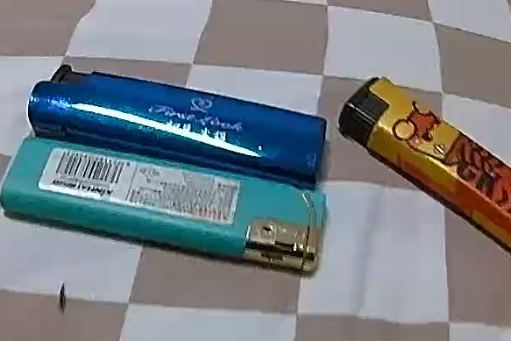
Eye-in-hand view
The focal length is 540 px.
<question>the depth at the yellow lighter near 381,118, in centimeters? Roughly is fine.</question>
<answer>Its depth is about 14 centimeters.</answer>
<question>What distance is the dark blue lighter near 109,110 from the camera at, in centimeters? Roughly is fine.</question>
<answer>Roughly 14 centimeters.</answer>
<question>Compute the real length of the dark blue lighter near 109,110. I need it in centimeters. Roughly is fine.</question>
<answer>I make the dark blue lighter near 109,110 about 8 centimeters.</answer>
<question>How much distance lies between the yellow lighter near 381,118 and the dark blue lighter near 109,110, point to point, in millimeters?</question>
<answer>Roughly 73 millimeters.</answer>
